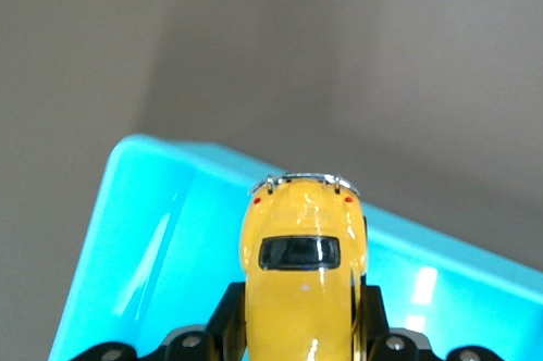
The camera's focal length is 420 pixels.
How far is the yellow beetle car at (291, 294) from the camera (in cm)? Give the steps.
Physical size ≈ 3.8 cm
Edge pixels: (245, 294), (360, 294)
Size in the image = 360 - 245 = 115 px
Depth = focal length × physical size / size in the image = 420 × 3.8 / 115 = 13.9 cm
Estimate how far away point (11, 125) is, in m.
0.320
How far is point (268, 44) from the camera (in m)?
0.301
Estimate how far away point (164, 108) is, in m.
0.311
